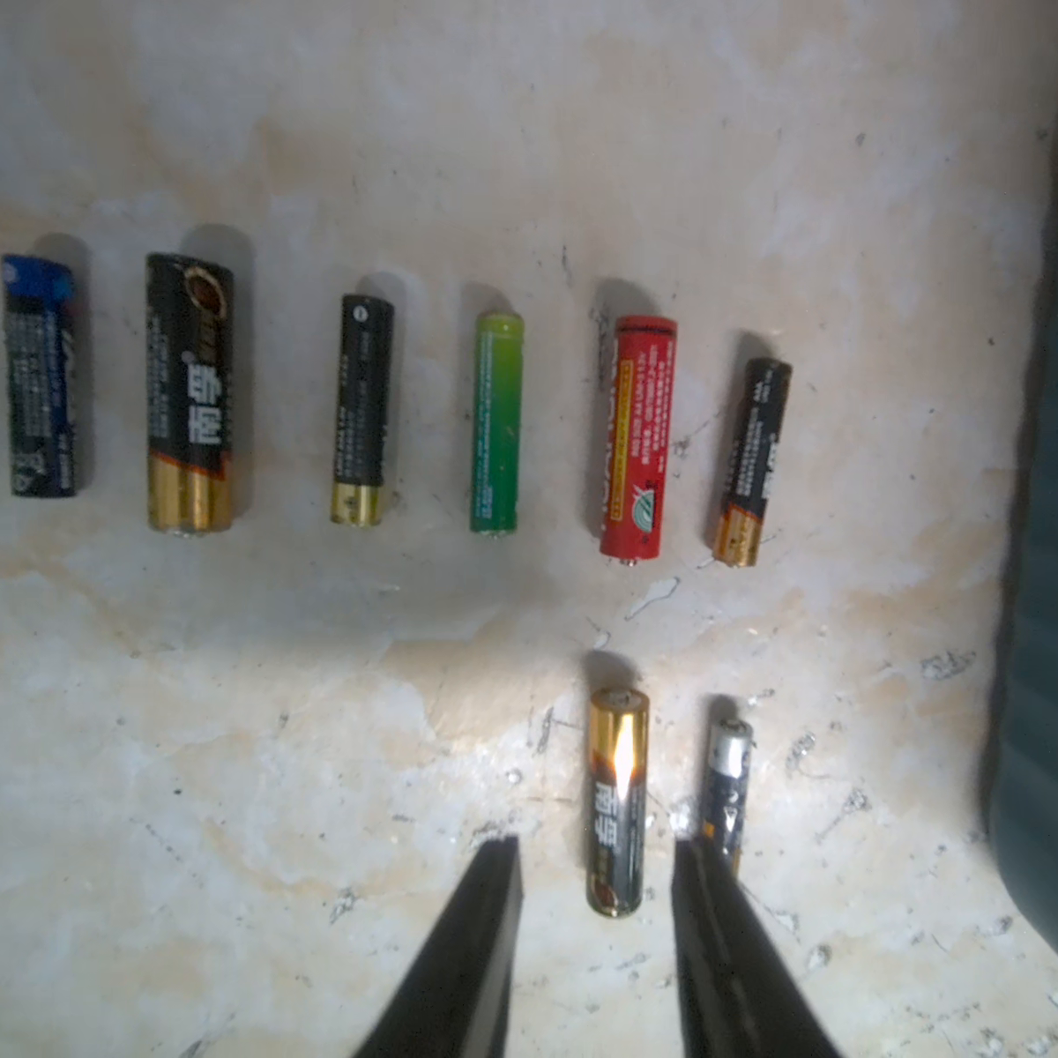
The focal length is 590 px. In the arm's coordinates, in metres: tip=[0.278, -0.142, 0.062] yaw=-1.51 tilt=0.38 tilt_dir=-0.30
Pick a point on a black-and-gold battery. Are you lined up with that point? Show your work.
Black-and-gold battery: pixel (616, 815)
Spot straight below the gripper: (588, 747)
Offset right in the picture ≈ 0.006 m
Offset up in the picture ≈ -0.014 m
Picture right, in the arm's axes = (cos(yaw), sin(yaw)) = (cos(-1.51), sin(-1.51)) = (0.061, -0.998)
Picture up, in the arm's axes = (-sin(yaw), cos(yaw)) = (0.998, 0.061)
Move = offset right · picture right + offset up · picture up = 0.006 · (0.061, -0.998) + (-0.014) · (0.998, 0.061) = (-0.014, -0.007) m
Target = tip + move = (0.278, -0.142) + (-0.014, -0.007) = (0.264, -0.149) m
Distance to move = √((-0.014)² + (-0.007)²) = 0.016 m
Lined up (within 0.02 m)? 0.016 < 0.02, so yes
